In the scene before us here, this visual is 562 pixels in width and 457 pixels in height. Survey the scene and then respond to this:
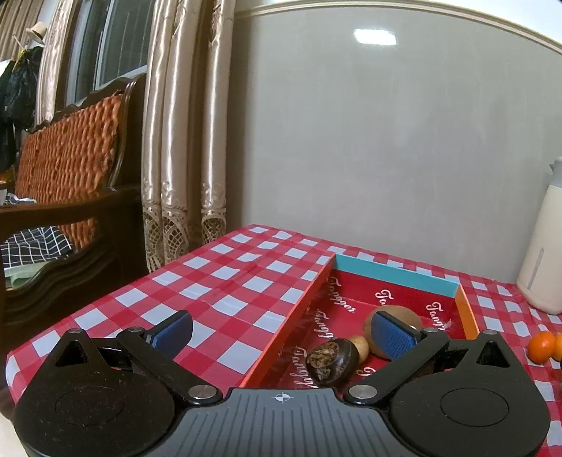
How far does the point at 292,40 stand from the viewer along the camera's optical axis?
1.704 ft

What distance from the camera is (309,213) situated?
1.984 ft

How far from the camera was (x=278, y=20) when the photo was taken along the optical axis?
517mm

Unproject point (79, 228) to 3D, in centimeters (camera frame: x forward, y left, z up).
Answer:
(65.1, 59.7, 1.2)

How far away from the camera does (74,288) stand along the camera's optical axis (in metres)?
0.523

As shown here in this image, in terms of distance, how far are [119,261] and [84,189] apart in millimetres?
247

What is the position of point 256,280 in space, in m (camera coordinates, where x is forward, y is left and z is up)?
(0.369, 0.034, -0.071)

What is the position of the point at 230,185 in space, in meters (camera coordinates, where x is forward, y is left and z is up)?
(0.680, 0.127, 0.109)

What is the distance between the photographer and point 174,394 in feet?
0.188

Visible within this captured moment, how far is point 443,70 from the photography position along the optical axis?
401 mm

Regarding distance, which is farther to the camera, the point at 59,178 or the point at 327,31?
the point at 59,178

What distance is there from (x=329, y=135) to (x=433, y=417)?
557mm

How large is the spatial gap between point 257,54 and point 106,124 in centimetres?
46.3

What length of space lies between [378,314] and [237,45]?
2.288 feet

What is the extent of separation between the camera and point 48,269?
1.591 ft

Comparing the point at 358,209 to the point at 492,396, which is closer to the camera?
the point at 492,396

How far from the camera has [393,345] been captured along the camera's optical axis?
0.349 feet

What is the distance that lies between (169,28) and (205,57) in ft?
0.406

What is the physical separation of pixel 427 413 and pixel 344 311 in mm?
273

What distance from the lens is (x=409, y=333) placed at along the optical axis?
3.81 inches

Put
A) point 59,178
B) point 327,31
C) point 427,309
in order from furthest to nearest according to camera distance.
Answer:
point 59,178, point 327,31, point 427,309

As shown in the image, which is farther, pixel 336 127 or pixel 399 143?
pixel 336 127

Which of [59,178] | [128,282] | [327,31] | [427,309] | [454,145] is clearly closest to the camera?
[427,309]
